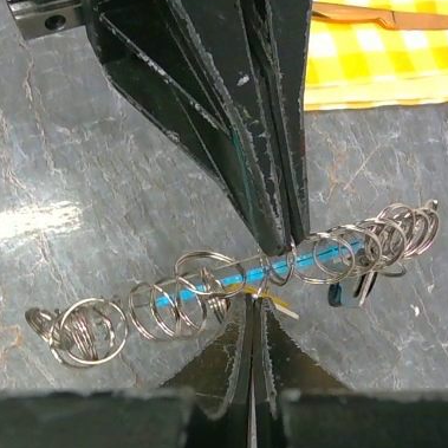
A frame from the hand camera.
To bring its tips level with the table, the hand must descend 20 cm.
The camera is 35 cm above the table.
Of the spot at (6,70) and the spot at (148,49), the spot at (6,70) is lower.
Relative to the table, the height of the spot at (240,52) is 26 cm.
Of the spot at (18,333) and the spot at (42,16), the spot at (18,333) is lower.
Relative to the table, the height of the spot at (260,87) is 25 cm.
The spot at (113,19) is 23 cm above the table.
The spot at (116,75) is 21 cm above the table.
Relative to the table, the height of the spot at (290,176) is 24 cm.
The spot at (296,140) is 24 cm above the table.
